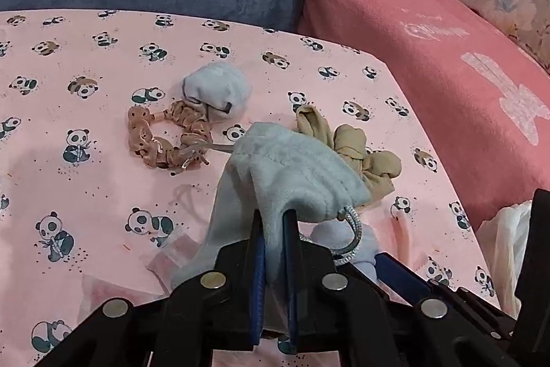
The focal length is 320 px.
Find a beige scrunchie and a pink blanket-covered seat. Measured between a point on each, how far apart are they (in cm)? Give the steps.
Beige scrunchie: pixel (378, 169), depth ≈ 25.5 cm
Pink blanket-covered seat: pixel (508, 133), depth ≈ 39.8 cm
Difference across the image ≈ 27.2 cm
Depth difference = 39.8 − 25.5 = 14.3 cm
Total distance = √(difference across the image² + depth difference²) = √(27.2² + 14.3²) = 30.7 cm
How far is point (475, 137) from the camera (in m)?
0.44
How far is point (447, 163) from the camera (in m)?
0.48
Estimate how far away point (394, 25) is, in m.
0.52
